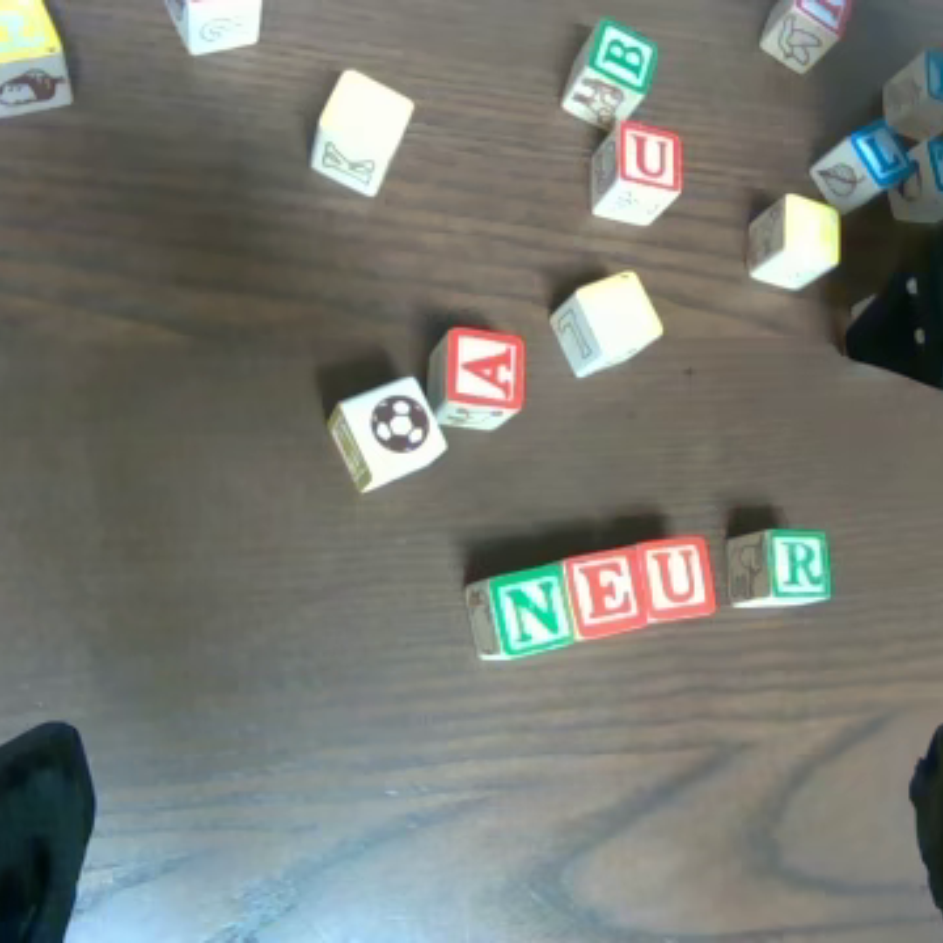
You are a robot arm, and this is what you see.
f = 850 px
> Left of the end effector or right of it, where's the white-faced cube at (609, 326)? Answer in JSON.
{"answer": "right"}
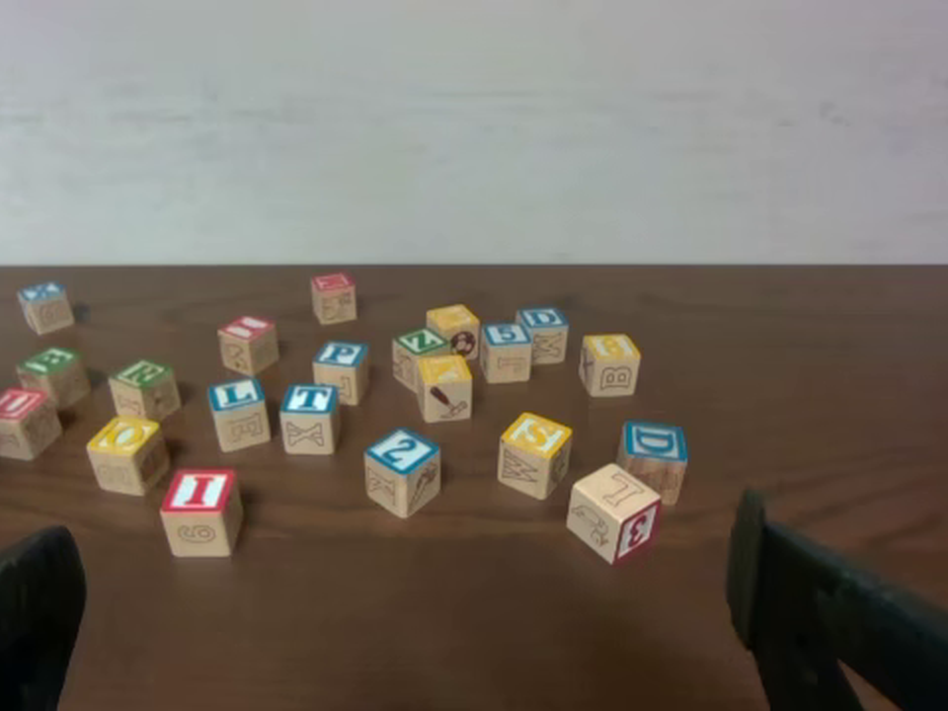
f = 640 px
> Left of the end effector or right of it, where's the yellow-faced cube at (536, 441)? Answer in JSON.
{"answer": "right"}
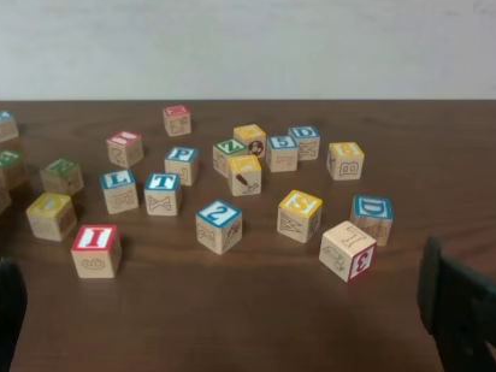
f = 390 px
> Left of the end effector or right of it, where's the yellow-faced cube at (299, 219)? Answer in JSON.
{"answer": "right"}
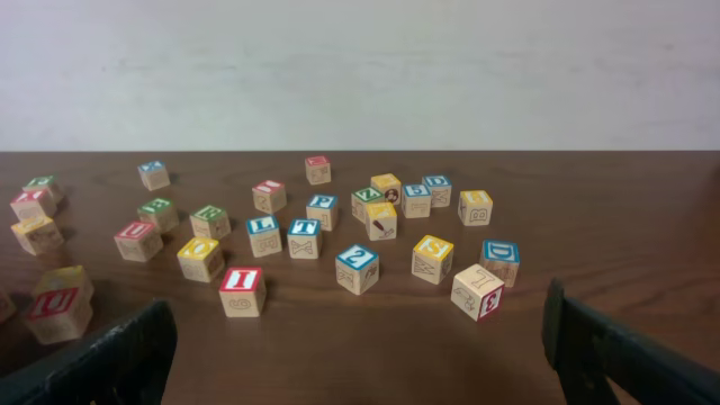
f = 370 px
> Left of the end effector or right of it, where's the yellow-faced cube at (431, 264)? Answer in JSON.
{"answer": "right"}
